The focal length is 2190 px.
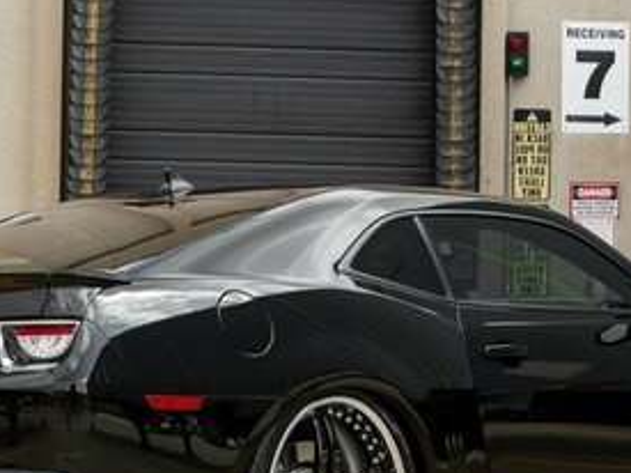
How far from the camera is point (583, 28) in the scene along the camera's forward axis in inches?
669

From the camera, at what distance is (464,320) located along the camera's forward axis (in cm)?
662

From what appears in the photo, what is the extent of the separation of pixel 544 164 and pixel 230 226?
10595 millimetres

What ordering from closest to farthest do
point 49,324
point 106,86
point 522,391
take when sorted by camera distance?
point 49,324 → point 522,391 → point 106,86

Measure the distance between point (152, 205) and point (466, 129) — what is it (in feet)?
32.4

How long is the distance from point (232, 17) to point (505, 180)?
2.44m

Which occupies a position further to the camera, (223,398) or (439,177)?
(439,177)

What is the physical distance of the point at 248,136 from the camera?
54.9ft

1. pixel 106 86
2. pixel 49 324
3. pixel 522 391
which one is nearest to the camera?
pixel 49 324

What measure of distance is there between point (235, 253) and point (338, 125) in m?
10.7

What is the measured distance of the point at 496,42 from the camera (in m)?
16.8

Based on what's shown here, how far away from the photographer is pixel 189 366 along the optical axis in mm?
5741

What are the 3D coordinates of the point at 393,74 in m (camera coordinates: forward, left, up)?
(17.01, -0.61, 1.26)

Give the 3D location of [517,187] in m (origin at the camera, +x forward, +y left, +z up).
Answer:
(16.69, -1.54, 0.38)

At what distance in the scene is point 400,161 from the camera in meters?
17.0

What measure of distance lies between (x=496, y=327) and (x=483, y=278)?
0.72 feet

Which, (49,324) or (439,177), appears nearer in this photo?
(49,324)

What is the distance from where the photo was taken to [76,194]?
1646cm

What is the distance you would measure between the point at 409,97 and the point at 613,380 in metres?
10.1

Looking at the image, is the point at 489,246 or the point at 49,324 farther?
the point at 489,246

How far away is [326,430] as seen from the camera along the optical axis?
6.13 m

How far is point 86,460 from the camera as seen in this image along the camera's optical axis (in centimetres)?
555

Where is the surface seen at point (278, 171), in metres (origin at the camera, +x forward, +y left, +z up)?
(16.72, 0.28, 0.50)
